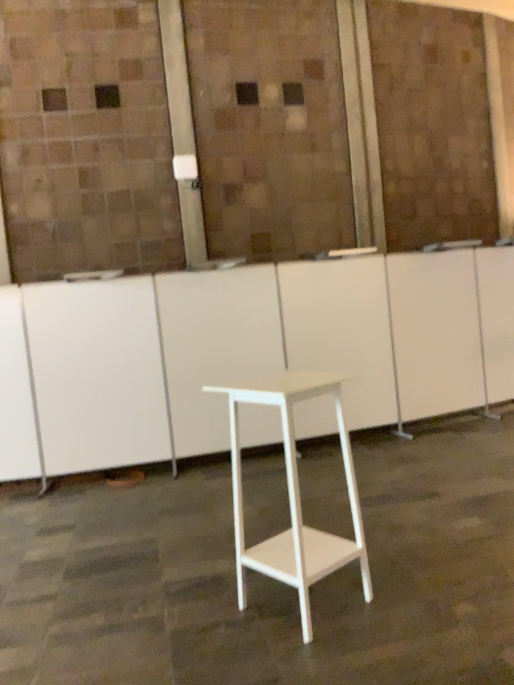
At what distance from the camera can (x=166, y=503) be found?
478 centimetres

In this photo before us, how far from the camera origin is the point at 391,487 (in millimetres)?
4586

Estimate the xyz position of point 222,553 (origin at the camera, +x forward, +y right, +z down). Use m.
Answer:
(3.71, -0.22, 1.41)

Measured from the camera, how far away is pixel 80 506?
16.2 ft

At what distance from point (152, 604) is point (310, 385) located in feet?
4.92

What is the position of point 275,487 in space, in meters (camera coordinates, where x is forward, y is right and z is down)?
(4.87, 0.17, 1.29)

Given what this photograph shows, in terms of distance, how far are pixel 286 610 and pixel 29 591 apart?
1590 mm

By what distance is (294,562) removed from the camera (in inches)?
112

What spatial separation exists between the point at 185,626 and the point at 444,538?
5.61ft

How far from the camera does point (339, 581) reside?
125 inches

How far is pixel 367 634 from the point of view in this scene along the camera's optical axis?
8.81 feet

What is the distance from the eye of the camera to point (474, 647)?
8.21ft

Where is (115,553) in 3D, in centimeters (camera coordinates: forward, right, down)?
(386, -94, 147)

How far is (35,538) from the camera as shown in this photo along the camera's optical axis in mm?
4309

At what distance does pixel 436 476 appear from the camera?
475 centimetres
